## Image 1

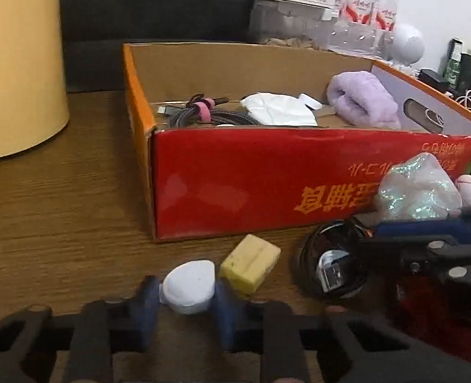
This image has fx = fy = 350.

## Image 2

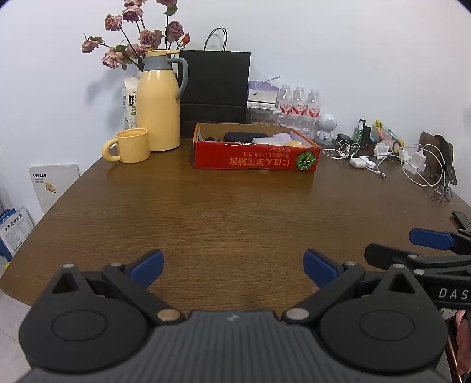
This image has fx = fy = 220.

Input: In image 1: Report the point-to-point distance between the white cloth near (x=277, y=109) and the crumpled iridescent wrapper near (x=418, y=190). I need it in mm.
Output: 203
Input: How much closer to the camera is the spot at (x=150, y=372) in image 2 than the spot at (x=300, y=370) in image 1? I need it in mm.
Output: 31
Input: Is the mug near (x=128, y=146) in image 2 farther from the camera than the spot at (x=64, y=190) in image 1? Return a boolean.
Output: true
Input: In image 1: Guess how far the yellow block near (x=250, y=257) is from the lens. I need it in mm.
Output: 182
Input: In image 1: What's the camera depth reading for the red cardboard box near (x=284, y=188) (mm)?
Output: 197
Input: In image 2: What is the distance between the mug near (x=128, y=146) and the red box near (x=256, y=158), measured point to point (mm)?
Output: 335
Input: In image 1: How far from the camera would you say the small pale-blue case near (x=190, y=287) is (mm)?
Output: 148
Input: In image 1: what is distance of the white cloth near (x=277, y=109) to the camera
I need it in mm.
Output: 357
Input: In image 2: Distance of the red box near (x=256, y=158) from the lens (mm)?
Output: 533
